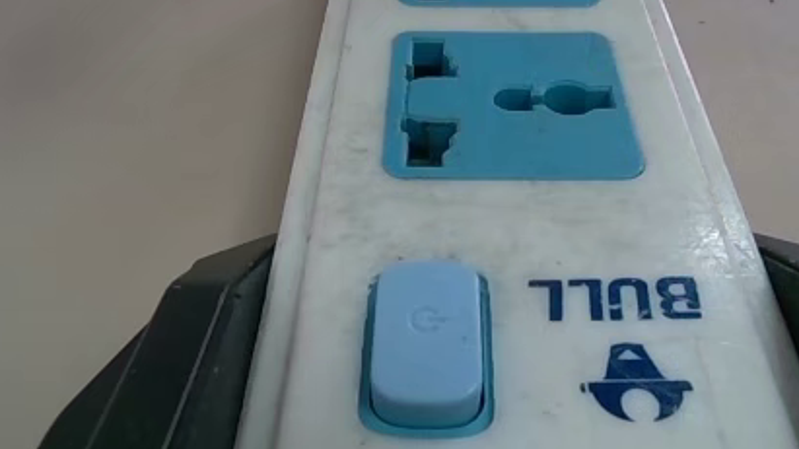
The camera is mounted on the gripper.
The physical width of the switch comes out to one centimetre.
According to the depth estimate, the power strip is seven centimetres from the camera.
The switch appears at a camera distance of seven centimetres.
